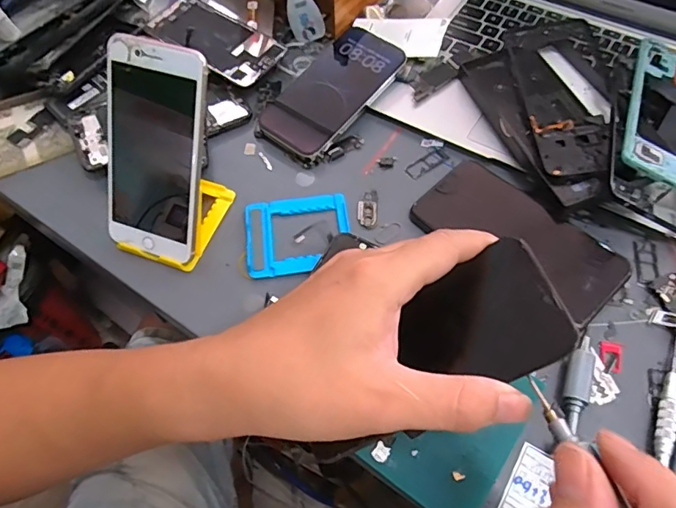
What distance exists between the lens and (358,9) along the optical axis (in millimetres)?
514

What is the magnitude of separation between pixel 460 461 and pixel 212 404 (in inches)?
6.36

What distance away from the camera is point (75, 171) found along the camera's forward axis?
45.2 cm

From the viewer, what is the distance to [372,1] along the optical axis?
0.527 meters

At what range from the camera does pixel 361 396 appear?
0.212m

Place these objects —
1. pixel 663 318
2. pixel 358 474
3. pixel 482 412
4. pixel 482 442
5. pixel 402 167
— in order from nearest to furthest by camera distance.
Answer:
pixel 482 412
pixel 482 442
pixel 663 318
pixel 402 167
pixel 358 474

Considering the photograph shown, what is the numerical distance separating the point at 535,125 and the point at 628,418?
0.237 metres

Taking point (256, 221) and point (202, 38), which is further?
point (202, 38)

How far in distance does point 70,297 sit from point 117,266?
2.662 ft

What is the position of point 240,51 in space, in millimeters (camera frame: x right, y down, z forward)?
(-95, -196, 480)

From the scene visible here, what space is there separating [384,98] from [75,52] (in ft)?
0.982

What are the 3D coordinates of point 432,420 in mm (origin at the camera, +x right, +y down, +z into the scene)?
(40, 70, 209)

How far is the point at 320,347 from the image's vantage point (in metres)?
0.219

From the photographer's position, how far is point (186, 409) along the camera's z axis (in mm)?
229

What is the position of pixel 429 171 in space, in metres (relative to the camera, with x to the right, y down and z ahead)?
(0.079, -0.072, 0.431)

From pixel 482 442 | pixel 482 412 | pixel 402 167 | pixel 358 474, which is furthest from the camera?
pixel 358 474

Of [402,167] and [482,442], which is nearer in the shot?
[482,442]

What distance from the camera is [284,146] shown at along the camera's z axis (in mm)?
441

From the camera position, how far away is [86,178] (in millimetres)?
450

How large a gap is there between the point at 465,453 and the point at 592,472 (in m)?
0.136

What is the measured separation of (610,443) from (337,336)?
0.112 meters

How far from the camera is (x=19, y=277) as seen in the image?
80.6 cm
